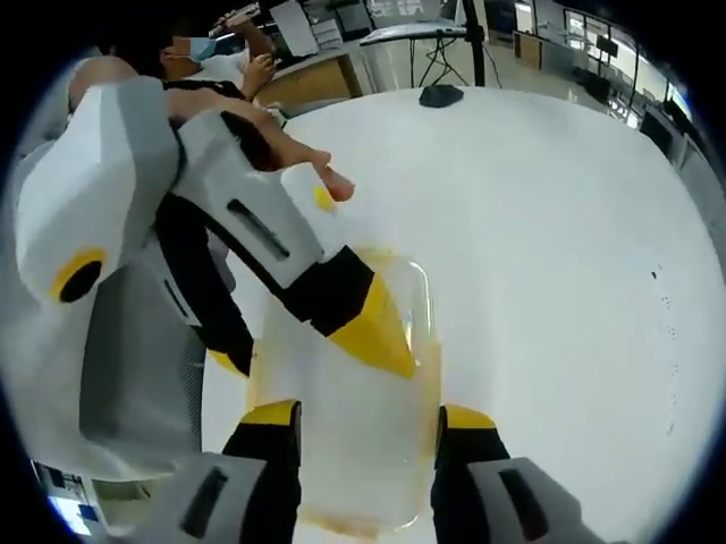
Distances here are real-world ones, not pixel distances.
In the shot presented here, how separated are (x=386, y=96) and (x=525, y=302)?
0.490 metres

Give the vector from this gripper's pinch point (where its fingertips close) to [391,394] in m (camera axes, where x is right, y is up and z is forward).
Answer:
(0.012, -0.032, 0.054)

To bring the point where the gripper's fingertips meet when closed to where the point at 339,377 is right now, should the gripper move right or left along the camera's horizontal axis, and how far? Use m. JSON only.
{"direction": "left", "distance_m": 0.032}

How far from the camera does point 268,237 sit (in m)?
0.071

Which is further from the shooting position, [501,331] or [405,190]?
[405,190]

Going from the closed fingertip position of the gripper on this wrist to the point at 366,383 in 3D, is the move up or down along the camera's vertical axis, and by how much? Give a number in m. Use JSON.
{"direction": "down", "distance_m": 0.025}

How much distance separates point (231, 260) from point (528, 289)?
0.356 metres

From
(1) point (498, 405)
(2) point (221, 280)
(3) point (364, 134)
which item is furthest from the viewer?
(3) point (364, 134)

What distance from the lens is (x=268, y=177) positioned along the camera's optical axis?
0.061 metres

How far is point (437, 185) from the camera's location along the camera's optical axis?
254mm

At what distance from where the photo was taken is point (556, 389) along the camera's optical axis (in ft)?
0.462

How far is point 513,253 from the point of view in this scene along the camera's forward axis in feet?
0.653

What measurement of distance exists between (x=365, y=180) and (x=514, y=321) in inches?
9.34

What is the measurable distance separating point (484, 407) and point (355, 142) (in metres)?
0.391

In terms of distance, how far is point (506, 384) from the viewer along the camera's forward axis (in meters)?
0.158

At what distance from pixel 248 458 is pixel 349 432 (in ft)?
0.455

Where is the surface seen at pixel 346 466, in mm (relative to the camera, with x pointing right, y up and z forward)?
(-15, -154, 164)

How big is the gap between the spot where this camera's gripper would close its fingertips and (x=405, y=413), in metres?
0.068

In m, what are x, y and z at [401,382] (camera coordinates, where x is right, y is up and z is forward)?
(0.030, -0.077, 0.183)

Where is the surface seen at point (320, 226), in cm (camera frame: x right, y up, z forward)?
(-1.3, 1.9, 7.1)

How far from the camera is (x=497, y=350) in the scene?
0.563 ft

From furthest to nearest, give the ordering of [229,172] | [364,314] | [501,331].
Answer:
[501,331]
[364,314]
[229,172]

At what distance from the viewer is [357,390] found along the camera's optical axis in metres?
0.190

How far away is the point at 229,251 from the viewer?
0.308 m

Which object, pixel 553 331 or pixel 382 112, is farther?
pixel 382 112

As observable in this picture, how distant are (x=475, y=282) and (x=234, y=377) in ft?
0.879

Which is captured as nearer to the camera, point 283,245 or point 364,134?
point 283,245
